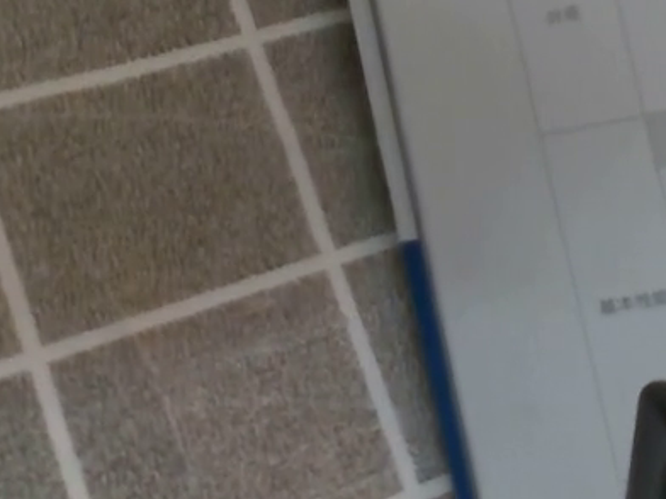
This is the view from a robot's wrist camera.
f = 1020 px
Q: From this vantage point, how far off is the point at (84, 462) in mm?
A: 185
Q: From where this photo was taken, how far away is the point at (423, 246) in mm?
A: 207
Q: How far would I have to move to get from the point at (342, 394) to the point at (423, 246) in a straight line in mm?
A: 34
